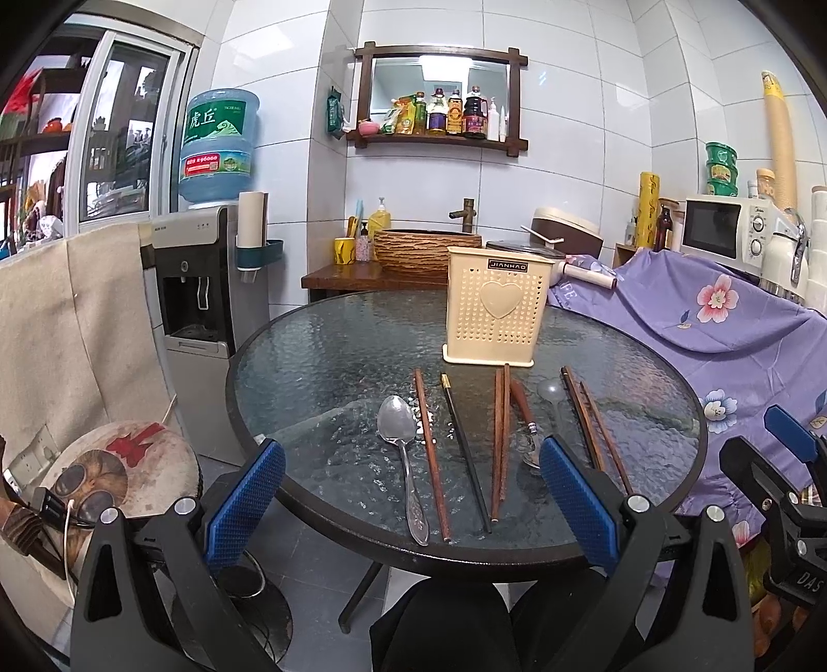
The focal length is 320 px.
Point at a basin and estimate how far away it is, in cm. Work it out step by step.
Location: (426, 251)
Endpoints: (425, 280), (428, 230)
Apparent span = sqrt((428 - 425)^2 + (280 - 230)^2) = 50 px
Actual span: about 16.1 cm
Distance from the camera = focal length * actual span / apparent span = 320 * 16.1 / 50 = 103.0 cm
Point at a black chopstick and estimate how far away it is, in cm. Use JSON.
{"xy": [466, 454], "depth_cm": 26.8}
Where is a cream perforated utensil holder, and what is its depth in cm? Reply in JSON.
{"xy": [493, 315], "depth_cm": 41.4}
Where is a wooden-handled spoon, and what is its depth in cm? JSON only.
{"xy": [525, 413], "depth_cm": 31.8}
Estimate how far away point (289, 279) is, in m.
1.055
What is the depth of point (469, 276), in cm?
39.4
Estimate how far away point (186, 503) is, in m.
0.062
